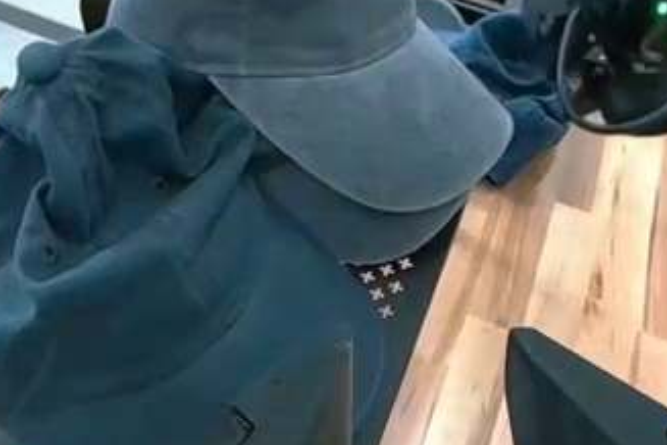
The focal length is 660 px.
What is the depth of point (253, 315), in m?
0.26
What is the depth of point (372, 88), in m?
0.30
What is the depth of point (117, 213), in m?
0.24
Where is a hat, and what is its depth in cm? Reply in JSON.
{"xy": [111, 288], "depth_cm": 22.2}
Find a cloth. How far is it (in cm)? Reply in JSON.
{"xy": [500, 52], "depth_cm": 61.9}
